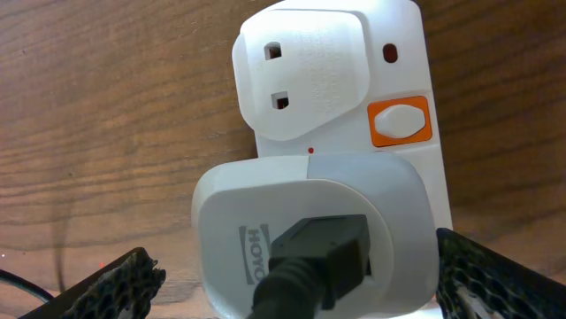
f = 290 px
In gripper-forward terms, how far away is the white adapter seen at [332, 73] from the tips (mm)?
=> ~30 mm
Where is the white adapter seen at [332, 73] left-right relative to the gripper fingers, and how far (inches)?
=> 0.7 in to the right
